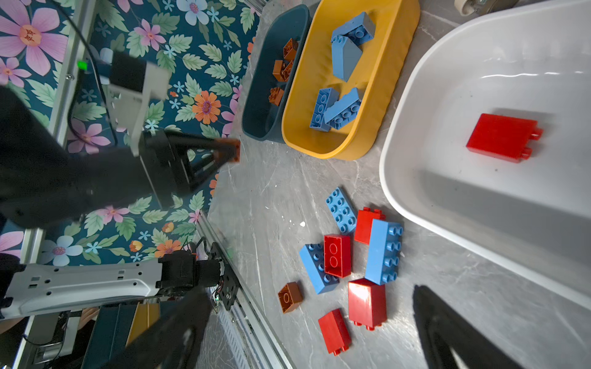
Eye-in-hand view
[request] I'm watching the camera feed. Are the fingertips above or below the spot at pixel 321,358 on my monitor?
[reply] above
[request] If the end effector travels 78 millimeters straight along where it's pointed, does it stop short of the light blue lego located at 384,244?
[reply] yes
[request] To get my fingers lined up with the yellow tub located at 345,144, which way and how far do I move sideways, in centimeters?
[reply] right 4.7 centimeters
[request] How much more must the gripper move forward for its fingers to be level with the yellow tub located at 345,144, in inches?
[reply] around 6.9 inches
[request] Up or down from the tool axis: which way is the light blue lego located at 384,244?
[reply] down
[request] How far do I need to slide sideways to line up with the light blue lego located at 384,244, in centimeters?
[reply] right 8.6 centimeters
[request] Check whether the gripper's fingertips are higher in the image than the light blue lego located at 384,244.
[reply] no
